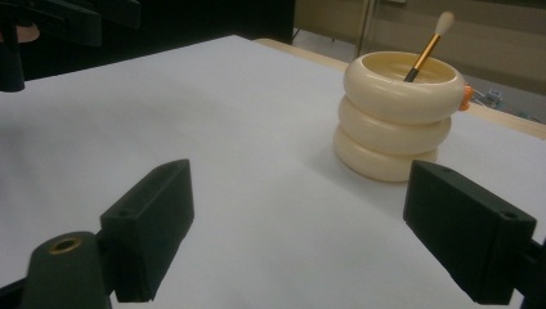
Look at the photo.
Operator: Is the cream ribbed holder more than 6 inches wide, edge to edge? Yes or no?
Robot: No.
